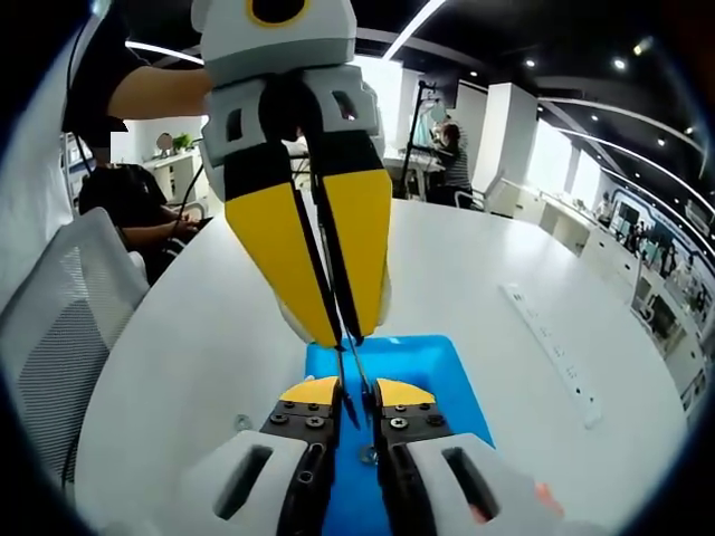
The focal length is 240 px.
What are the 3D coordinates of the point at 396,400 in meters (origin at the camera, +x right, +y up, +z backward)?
(0.015, -0.053, -0.087)

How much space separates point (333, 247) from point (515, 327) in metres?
0.330

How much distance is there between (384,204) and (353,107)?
0.169ft

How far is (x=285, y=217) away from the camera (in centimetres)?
6.2

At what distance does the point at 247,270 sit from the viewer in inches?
12.67

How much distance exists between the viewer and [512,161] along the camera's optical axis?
305.0 centimetres

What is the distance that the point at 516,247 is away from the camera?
54.3cm

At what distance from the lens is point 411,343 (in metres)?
0.189

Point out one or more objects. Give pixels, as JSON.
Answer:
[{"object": "tweezers", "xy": [362, 374]}]

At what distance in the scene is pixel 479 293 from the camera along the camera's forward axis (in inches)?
13.54

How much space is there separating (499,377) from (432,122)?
1.873 m

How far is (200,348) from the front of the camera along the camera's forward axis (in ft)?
0.656

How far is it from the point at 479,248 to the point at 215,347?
53.2 centimetres

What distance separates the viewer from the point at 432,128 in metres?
1.584

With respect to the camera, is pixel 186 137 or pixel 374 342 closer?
pixel 374 342

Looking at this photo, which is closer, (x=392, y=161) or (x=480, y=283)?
(x=480, y=283)

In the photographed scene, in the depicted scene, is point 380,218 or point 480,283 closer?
point 380,218

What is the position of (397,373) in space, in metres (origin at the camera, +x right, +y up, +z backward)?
(0.036, -0.094, -0.206)
